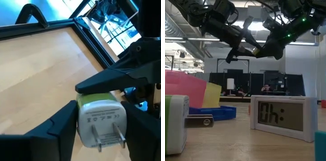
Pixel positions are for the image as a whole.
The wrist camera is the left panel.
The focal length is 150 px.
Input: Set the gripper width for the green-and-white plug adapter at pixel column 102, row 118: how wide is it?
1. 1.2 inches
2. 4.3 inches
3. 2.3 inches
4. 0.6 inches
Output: 1.
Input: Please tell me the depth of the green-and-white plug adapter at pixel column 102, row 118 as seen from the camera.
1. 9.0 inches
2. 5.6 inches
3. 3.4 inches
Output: 3.
